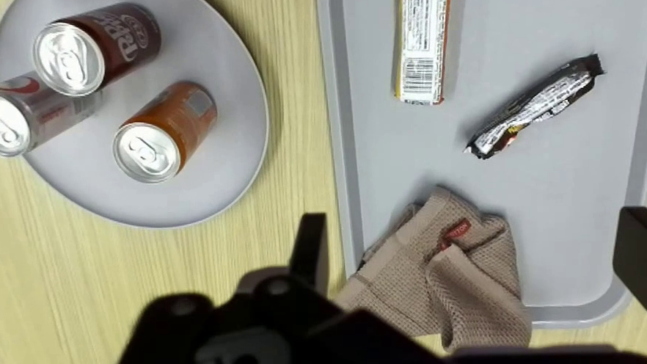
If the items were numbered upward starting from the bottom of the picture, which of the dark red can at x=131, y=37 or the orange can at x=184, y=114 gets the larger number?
The dark red can
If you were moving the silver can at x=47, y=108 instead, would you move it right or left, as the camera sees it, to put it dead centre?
Right
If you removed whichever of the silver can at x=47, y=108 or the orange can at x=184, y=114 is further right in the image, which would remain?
The silver can
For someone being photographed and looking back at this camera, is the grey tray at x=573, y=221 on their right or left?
Left
